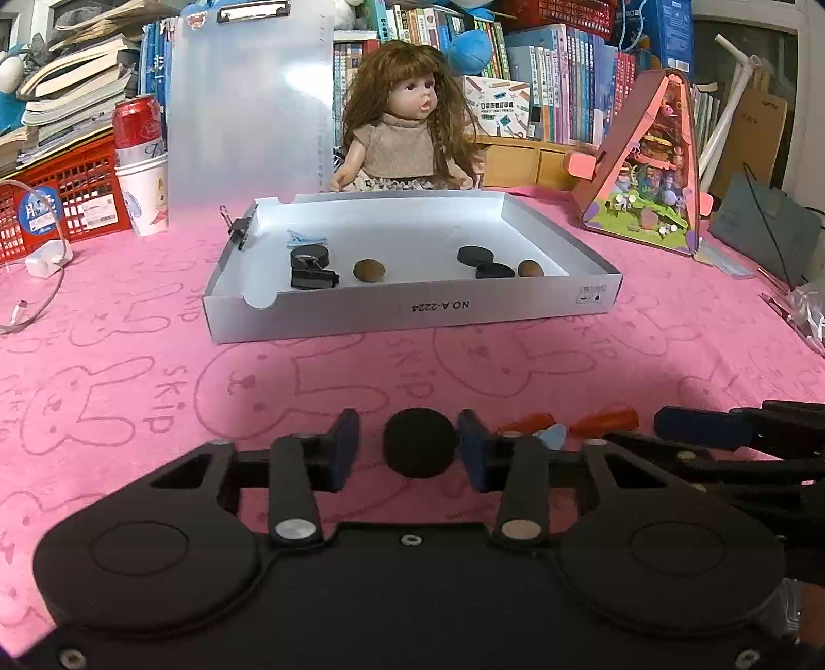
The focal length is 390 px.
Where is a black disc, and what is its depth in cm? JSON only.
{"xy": [421, 449], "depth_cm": 16.2}
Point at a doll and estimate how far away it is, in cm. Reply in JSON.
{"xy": [408, 129], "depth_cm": 44.7}
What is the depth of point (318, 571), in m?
0.049
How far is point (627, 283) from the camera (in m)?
0.344
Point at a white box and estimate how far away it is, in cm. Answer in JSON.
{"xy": [413, 310], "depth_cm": 24.4}
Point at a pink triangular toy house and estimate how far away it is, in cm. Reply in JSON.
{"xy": [650, 165], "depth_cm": 40.7}
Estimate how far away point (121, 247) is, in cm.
37.9
